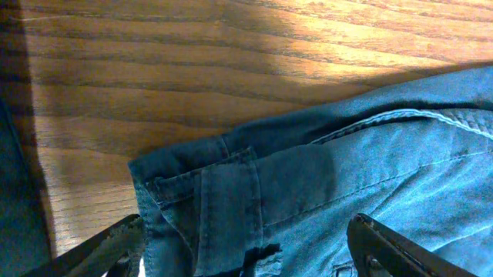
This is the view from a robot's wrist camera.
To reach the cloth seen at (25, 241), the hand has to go left.
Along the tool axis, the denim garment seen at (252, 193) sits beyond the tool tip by 21 mm.
